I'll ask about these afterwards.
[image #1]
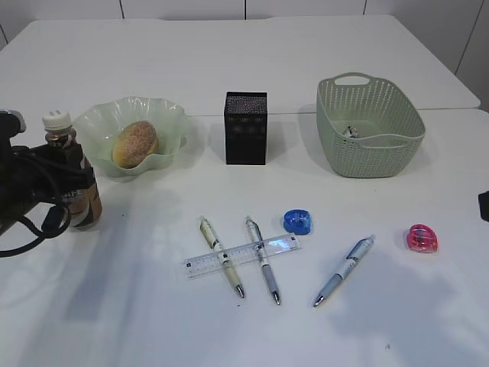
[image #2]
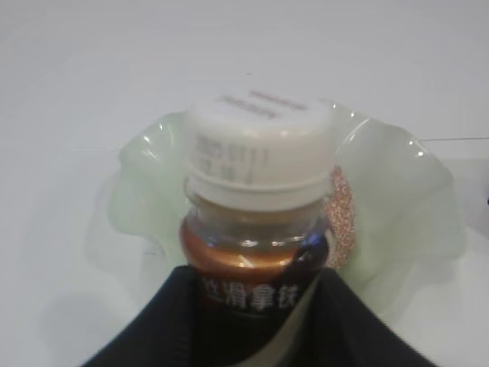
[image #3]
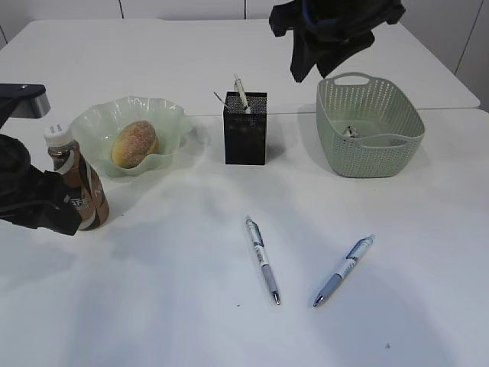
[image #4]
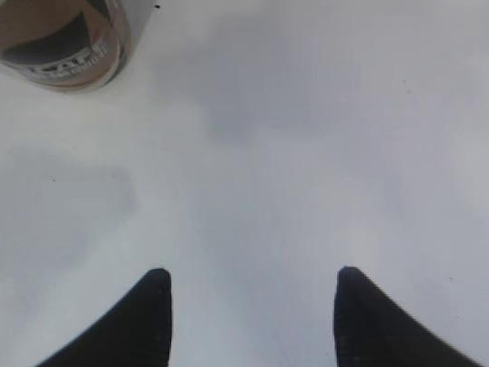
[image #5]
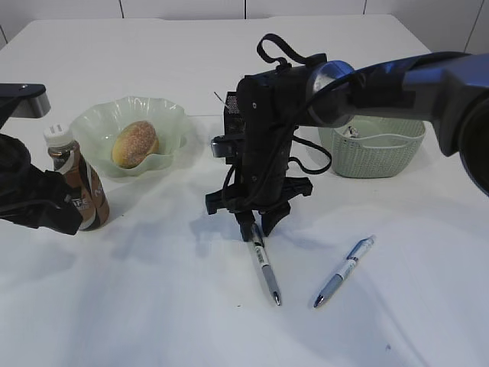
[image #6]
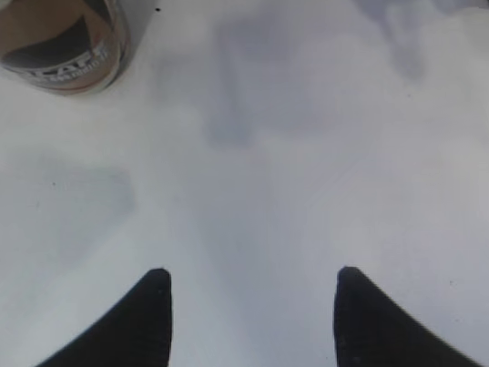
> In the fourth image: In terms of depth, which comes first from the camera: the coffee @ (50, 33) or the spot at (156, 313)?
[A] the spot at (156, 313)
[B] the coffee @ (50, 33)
A
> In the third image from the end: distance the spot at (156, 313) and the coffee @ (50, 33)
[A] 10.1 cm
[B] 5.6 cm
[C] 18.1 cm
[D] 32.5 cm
A
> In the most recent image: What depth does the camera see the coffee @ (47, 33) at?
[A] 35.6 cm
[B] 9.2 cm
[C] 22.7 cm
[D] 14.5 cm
D
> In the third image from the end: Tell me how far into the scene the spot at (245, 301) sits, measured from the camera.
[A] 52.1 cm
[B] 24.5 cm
B
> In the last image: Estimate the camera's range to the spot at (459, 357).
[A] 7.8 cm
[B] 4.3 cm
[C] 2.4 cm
A
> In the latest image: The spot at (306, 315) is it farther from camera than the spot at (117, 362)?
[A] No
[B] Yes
B
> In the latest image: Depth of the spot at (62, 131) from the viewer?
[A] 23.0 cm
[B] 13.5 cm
A
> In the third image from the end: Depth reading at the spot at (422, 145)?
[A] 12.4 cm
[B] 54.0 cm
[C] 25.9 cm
C
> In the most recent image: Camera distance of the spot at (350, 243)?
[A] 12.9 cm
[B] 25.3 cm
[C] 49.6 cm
B
